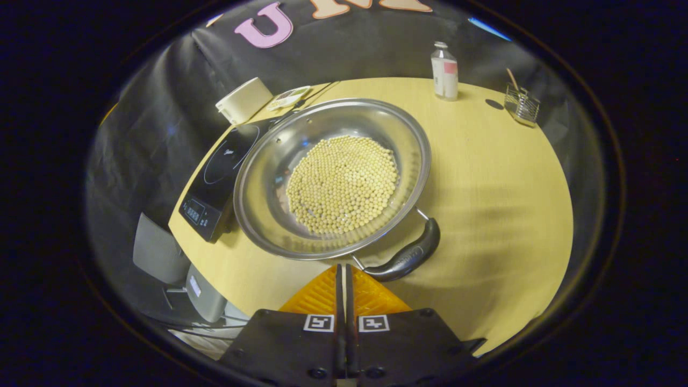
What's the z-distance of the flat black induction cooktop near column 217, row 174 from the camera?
About 29.3 centimeters from the camera.

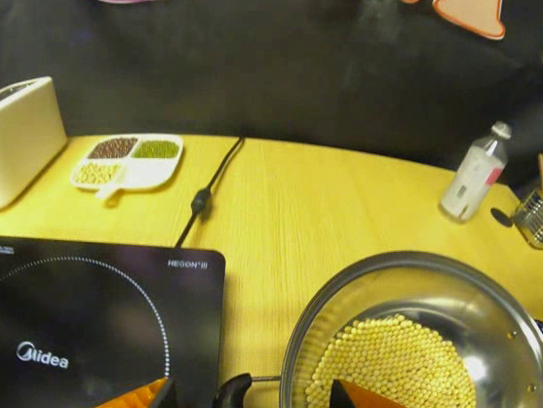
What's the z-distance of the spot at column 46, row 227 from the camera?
About 30.7 centimeters from the camera.

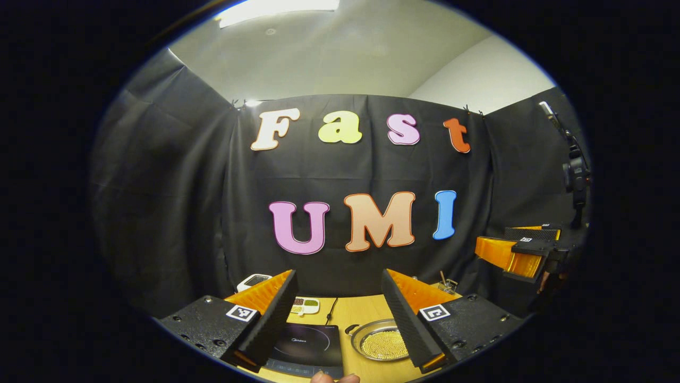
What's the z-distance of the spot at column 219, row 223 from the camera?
About 76.3 centimeters from the camera.

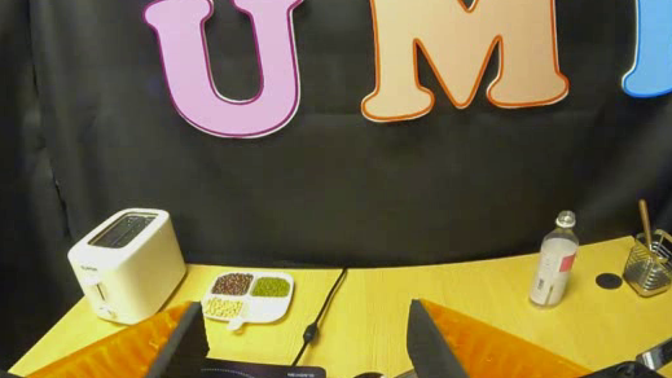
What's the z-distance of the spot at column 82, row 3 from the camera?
About 61.7 centimeters from the camera.

